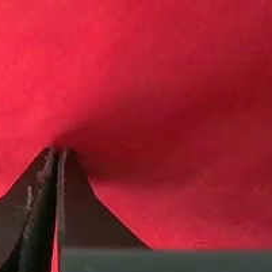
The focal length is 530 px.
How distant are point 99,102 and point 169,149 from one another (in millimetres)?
23

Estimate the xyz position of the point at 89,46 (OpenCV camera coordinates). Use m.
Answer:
(-0.011, -0.022, 0.130)

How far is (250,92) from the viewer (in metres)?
0.131

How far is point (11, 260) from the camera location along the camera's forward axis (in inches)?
2.97

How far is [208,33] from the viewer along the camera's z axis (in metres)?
0.125

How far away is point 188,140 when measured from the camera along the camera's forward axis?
140mm

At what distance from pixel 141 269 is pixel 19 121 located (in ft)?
0.378

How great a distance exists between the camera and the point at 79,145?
14.3cm

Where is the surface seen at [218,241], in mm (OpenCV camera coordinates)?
(23, 29, 155)

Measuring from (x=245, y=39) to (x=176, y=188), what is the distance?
4.6 cm

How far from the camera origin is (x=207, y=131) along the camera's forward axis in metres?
0.138

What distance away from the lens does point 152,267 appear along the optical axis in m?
0.035

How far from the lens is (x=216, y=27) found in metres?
0.124

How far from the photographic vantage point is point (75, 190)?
0.113 metres

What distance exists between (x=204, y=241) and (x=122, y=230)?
0.069 meters

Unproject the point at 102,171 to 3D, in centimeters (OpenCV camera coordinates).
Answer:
(-1.0, 0.9, 14.7)

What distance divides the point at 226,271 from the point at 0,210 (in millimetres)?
72

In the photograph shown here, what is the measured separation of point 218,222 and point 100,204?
2.30 inches
